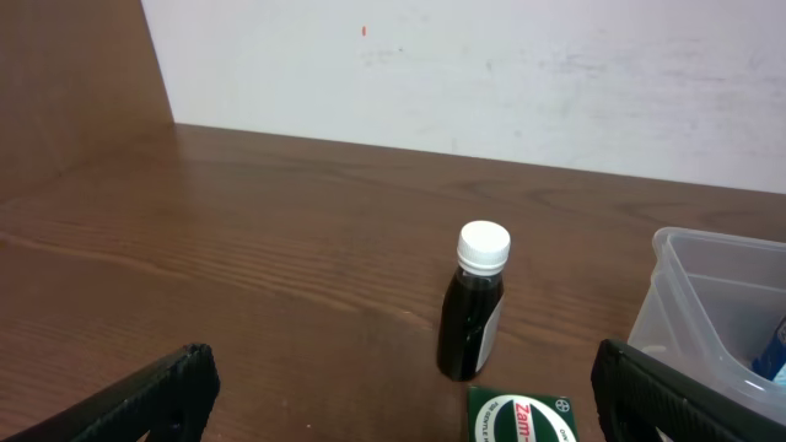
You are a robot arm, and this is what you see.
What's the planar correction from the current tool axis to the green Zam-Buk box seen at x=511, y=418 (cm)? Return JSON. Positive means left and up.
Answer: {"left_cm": -6.7, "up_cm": -12.9}
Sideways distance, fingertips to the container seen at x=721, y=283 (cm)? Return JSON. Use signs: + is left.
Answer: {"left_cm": -22.0}
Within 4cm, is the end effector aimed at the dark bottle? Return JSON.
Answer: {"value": false}
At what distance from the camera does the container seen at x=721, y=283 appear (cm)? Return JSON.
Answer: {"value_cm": 26.7}
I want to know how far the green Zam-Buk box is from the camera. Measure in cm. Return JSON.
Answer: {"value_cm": 22.8}
